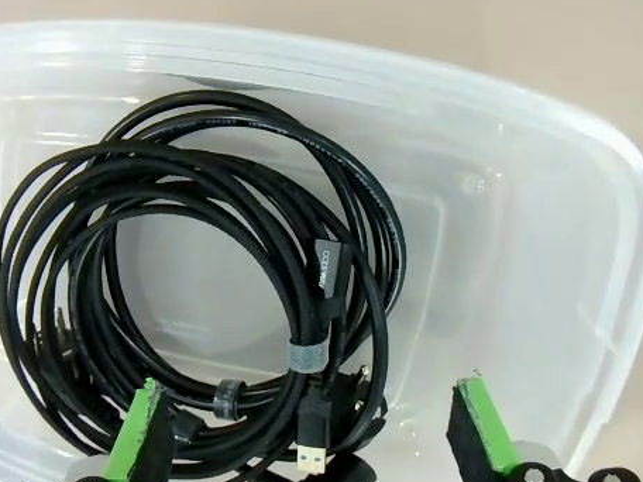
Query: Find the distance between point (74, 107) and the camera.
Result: Around 235 millimeters
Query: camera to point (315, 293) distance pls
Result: Around 199 millimeters
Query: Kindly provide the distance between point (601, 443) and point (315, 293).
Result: Around 222 millimeters
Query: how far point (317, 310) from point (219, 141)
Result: Around 94 millimeters
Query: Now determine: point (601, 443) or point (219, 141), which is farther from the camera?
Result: Point (601, 443)
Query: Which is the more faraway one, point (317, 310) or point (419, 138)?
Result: Point (419, 138)
